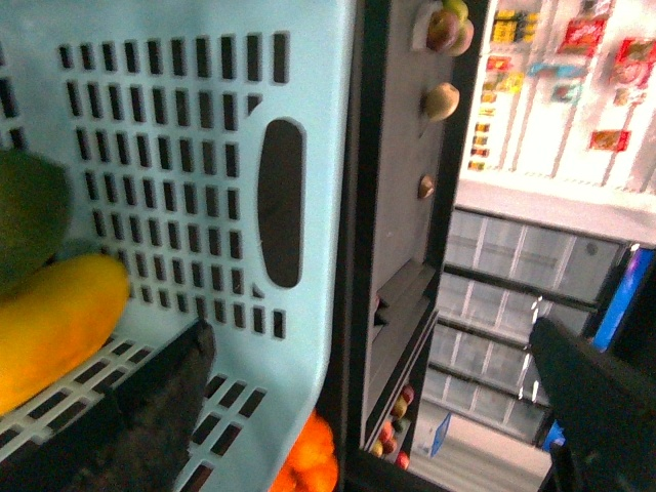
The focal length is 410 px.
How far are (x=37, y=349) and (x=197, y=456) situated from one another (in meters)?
0.106

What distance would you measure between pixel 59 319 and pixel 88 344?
1.30 inches

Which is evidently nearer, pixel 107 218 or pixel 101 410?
pixel 101 410

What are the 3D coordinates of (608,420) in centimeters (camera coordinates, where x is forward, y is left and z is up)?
(7.4, -5.1, -3.1)

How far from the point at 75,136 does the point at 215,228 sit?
0.103 m

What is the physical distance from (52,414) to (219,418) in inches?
3.70

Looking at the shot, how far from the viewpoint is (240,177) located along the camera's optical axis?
0.224 metres

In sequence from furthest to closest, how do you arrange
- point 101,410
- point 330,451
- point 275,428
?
point 330,451, point 275,428, point 101,410

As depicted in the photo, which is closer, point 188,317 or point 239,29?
point 239,29

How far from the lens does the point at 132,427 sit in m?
0.067

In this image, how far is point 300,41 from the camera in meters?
0.182

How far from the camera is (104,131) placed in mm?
239

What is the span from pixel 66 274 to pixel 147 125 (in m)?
0.108

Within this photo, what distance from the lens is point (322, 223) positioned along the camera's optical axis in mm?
216

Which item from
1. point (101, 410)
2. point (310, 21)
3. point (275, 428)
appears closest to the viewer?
point (101, 410)

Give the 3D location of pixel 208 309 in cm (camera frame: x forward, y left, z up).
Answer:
(26.9, 7.8, -3.7)

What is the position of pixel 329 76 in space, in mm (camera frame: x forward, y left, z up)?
(183, -1, 79)

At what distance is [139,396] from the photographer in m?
0.072

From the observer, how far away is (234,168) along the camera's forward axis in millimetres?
223

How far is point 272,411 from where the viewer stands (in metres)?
0.264

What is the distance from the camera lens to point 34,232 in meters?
0.214

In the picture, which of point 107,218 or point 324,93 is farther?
point 107,218

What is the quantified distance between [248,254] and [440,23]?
0.799 meters
